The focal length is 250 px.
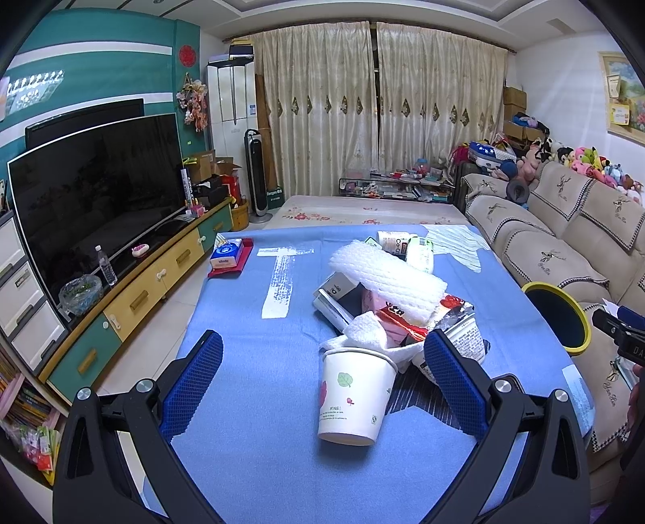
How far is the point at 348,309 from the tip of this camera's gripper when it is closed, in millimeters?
252

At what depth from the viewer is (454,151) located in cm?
237.3

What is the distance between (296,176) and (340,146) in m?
0.657

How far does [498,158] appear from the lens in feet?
5.897

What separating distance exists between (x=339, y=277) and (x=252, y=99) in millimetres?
2667

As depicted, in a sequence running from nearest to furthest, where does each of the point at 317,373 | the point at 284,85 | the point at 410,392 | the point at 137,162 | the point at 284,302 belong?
the point at 410,392
the point at 317,373
the point at 284,302
the point at 137,162
the point at 284,85

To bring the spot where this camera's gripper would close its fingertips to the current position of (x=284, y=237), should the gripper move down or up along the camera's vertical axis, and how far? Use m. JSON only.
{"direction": "up", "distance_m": 0.100}

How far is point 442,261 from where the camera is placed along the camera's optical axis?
1.553 feet

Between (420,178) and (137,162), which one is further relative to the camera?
(420,178)

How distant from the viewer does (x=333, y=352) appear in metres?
0.240

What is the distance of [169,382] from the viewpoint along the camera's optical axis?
6.8 centimetres

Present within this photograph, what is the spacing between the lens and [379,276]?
0.942 ft

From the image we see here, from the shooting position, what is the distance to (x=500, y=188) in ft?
5.784

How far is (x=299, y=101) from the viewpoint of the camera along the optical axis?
7.938ft

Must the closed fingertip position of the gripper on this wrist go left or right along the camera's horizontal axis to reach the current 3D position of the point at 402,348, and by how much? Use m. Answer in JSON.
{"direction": "right", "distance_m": 0.083}

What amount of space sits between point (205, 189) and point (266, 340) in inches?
77.63

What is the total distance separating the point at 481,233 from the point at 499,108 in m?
1.861

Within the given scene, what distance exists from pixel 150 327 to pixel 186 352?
4.433 ft

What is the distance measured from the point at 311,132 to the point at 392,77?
3.883 feet

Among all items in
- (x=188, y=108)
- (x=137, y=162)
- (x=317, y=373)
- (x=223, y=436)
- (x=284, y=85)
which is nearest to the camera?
(x=223, y=436)

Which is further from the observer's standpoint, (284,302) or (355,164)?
(355,164)

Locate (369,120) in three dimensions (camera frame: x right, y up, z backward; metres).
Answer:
(0.574, 1.701, -2.504)

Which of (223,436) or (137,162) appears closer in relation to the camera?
(223,436)

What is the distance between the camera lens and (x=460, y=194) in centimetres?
220.1

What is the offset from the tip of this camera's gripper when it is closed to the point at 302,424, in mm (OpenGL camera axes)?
(-19, -133, -93)

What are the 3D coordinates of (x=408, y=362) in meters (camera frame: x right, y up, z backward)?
(0.106, -0.117, -0.271)

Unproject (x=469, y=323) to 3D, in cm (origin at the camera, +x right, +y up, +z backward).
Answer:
(15.7, -6.1, -22.4)
